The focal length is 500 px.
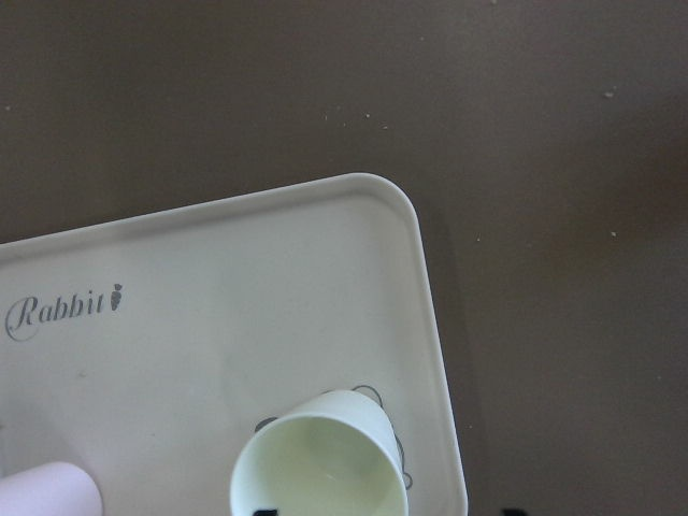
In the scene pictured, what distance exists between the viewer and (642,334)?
270mm

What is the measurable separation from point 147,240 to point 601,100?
0.28 m

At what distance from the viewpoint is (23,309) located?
32.5 centimetres

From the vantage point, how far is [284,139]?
0.993 feet

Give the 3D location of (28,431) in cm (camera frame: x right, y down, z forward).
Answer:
(-20.7, 11.4, 32.3)

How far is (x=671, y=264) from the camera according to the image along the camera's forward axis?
0.27 metres

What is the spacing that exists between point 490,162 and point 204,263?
0.594 ft

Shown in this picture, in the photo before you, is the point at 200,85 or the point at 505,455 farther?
the point at 200,85

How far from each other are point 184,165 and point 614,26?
0.26 metres

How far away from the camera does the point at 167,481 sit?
308 mm

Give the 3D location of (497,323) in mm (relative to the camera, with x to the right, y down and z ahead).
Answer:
(86, 38, 282)

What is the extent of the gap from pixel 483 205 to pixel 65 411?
0.957 ft

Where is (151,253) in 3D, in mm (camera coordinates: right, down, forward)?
(-122, -2, 313)

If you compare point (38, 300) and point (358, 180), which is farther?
point (38, 300)

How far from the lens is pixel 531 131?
0.923 ft

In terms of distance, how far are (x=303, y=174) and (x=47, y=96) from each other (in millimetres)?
182

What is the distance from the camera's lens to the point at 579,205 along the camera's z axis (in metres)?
0.28

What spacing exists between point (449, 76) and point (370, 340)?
160mm

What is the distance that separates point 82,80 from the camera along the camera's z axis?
32.4cm

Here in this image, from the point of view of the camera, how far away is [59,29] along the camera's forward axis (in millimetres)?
327
